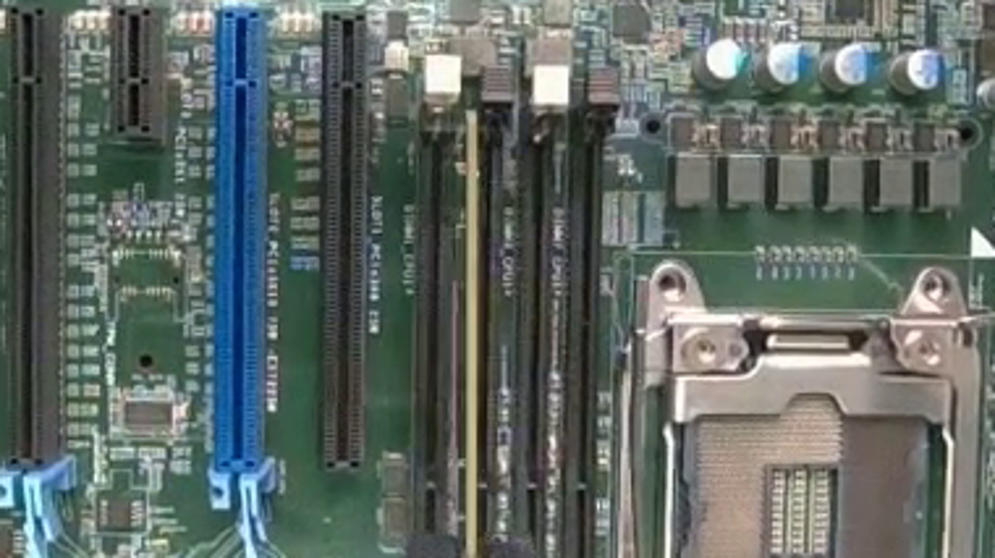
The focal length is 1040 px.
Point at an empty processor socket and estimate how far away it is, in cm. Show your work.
Pixel: (807, 488)
Endpoints: (660, 483), (977, 486)
Apparent span = √((977 - 660)² + (486 - 483)²) = 317 px
Real span ≈ 6.8 cm
Depth = focal length × real span / apparent span = 1040 × 6.8 / 317 = 22.3 cm
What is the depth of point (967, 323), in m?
0.208
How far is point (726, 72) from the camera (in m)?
0.203
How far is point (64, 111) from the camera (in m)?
0.207
